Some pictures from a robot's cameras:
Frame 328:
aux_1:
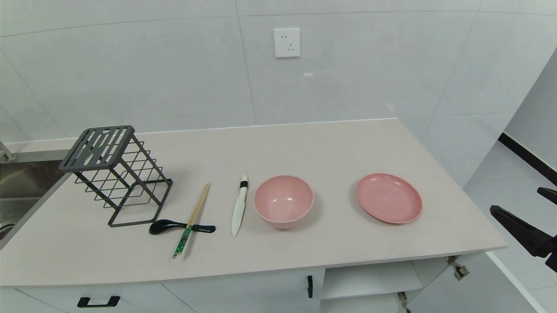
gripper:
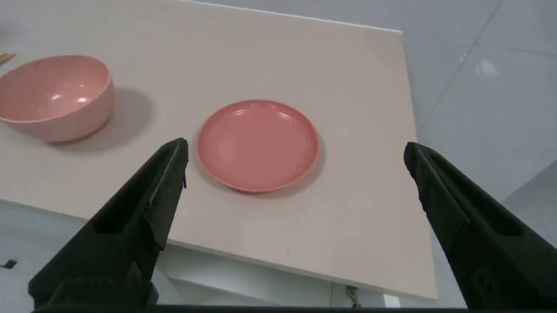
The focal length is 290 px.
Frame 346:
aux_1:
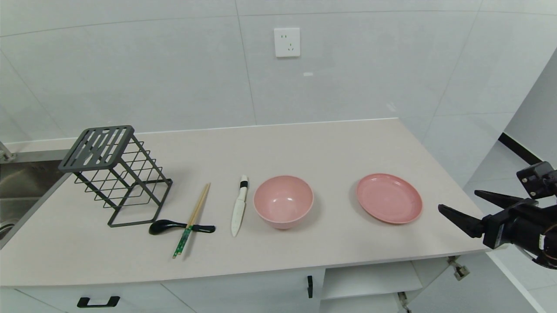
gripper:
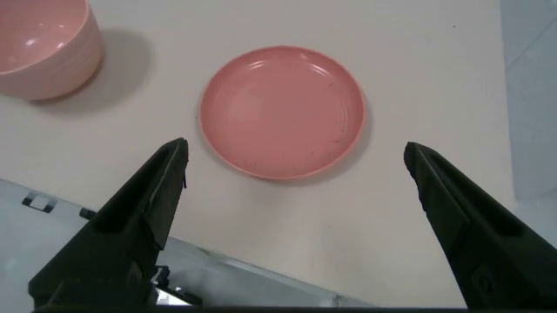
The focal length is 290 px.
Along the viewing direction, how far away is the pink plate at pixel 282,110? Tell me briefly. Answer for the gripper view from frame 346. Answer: Looks like 35.0 cm.
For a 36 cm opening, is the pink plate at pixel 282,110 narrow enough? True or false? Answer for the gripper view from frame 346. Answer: True.
